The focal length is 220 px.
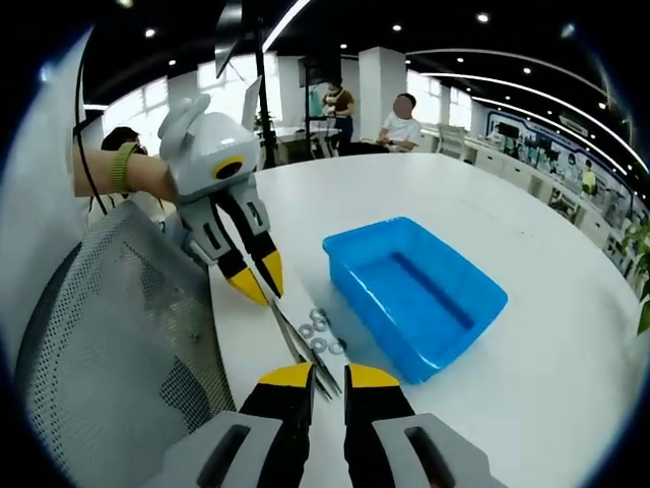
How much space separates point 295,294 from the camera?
0.238 metres

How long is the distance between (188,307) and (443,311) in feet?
0.961

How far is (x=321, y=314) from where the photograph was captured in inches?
8.40

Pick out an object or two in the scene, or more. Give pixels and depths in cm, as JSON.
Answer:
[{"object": "tweezers", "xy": [300, 346], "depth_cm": 18.6}]

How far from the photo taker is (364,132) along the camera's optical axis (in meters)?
3.637

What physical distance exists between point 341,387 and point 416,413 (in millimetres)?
67

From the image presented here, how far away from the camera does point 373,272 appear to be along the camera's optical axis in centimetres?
25.6

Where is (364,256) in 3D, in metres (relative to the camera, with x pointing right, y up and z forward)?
(0.044, 0.004, 0.261)

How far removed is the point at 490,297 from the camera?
0.163 metres

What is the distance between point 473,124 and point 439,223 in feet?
24.053

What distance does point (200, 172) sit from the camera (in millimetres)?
126

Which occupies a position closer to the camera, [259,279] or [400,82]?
[259,279]

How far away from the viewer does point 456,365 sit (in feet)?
0.517

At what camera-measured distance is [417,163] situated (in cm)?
73.3

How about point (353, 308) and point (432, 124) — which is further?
point (432, 124)

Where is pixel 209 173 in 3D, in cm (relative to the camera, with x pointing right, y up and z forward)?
(-8.7, 6.4, 13.2)

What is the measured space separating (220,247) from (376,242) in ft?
0.579

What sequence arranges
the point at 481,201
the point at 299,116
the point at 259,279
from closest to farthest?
the point at 259,279 → the point at 481,201 → the point at 299,116
